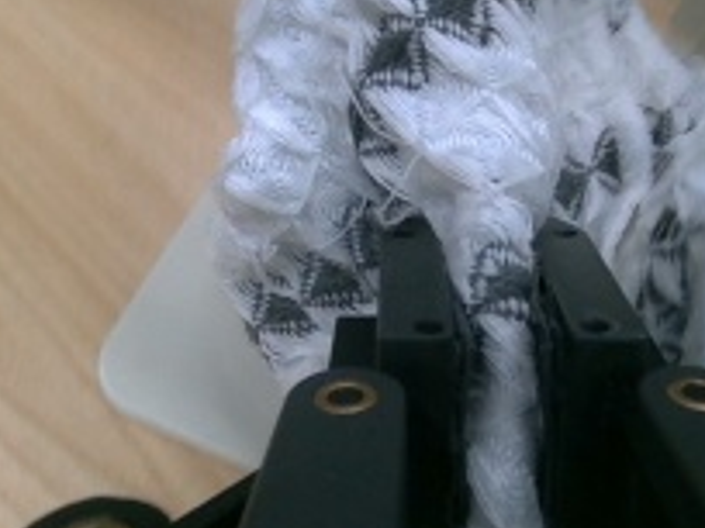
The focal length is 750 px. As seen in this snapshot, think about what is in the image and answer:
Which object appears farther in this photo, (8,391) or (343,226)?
(8,391)

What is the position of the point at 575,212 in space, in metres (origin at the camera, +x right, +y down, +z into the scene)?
(0.031, -0.007, 0.102)

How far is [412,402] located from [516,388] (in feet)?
0.046

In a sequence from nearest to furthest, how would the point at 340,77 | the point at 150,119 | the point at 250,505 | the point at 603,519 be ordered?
the point at 250,505 → the point at 603,519 → the point at 340,77 → the point at 150,119

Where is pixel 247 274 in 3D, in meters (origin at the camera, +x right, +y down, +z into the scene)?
(-0.014, 0.001, 0.101)

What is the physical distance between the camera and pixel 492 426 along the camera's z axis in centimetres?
8.3

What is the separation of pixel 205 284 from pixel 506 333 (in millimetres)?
71

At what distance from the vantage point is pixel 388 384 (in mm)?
71

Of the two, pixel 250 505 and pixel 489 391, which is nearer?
pixel 250 505

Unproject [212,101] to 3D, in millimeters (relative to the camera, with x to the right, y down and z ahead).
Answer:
(-29, -34, 159)

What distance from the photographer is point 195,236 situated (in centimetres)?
14.5

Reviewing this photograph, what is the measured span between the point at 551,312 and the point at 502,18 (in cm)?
3.9

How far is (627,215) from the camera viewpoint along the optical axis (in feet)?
0.339

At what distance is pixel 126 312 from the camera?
13.7 centimetres

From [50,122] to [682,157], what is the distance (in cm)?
11.8

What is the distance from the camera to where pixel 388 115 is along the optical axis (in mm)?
94

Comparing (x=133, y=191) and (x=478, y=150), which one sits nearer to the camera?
(x=478, y=150)

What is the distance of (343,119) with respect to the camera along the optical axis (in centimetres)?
9.8

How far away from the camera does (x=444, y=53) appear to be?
3.69 inches

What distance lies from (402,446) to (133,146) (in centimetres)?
10.8

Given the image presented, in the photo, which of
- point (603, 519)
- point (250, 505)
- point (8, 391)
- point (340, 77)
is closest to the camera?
point (250, 505)

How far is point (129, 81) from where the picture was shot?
159 mm

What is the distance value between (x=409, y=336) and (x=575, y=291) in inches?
0.79
